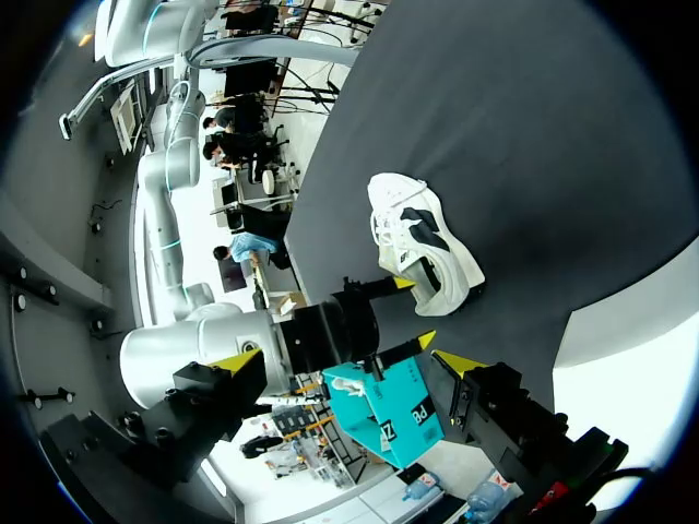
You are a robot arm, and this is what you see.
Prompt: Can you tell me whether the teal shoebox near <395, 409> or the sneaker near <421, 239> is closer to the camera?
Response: The sneaker.

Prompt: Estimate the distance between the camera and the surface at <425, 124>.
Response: Around 0.33 m.

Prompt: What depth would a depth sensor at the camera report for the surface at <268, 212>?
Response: Around 2.31 m.

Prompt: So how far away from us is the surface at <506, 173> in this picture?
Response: Around 0.25 m.

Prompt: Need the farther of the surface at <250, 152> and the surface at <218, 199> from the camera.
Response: The surface at <218, 199>.

